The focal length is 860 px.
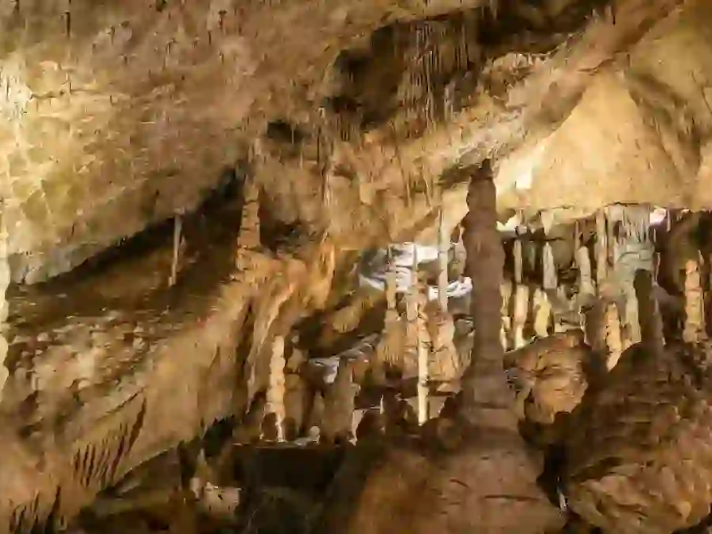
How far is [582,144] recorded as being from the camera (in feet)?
29.3

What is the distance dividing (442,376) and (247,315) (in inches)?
87.9

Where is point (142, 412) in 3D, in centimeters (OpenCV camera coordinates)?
(-161, 110, 659)

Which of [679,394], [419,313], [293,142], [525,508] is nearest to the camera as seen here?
[525,508]

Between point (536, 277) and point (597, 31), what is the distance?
15.2 ft

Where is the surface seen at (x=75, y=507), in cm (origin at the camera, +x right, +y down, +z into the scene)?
(-193, 166, 606)

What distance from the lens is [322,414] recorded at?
8441mm

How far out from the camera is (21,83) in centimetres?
582

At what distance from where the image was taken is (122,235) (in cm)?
797

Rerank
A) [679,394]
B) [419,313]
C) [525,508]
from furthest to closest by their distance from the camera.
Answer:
[419,313] → [679,394] → [525,508]

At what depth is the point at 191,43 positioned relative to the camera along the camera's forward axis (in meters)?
5.82

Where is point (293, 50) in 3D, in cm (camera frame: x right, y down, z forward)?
(-46, -161, 641)

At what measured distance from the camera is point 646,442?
194 inches

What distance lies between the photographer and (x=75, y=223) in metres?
7.47

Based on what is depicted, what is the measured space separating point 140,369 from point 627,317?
4.80m

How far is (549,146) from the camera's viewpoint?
899 centimetres

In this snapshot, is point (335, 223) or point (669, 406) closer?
point (669, 406)

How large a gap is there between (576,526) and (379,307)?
614cm

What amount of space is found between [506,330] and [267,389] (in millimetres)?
2906

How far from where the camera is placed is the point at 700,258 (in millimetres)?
8433

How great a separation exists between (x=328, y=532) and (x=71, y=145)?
359cm

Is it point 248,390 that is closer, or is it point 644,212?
point 248,390

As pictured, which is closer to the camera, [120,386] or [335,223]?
[120,386]
